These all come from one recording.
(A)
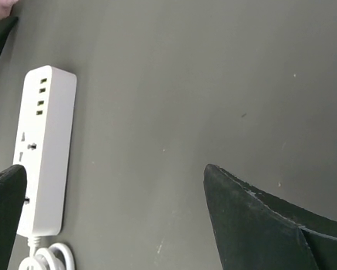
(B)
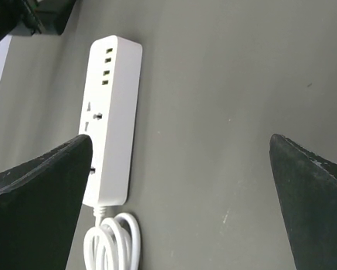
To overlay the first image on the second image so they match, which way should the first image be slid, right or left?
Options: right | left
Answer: right
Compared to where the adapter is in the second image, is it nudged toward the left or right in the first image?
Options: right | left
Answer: left
